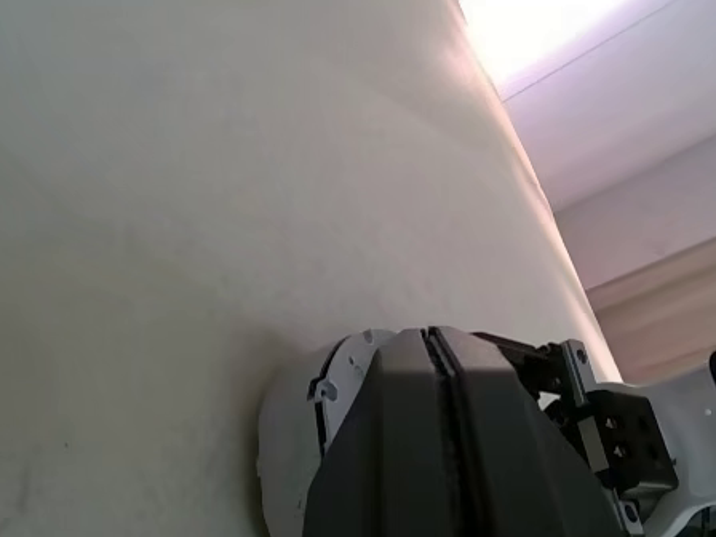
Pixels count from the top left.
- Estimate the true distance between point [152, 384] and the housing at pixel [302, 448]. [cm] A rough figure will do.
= 5
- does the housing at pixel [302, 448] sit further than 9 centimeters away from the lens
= yes
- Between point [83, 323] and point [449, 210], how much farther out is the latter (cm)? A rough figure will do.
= 30
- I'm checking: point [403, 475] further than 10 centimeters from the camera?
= no
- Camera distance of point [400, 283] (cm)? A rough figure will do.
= 34
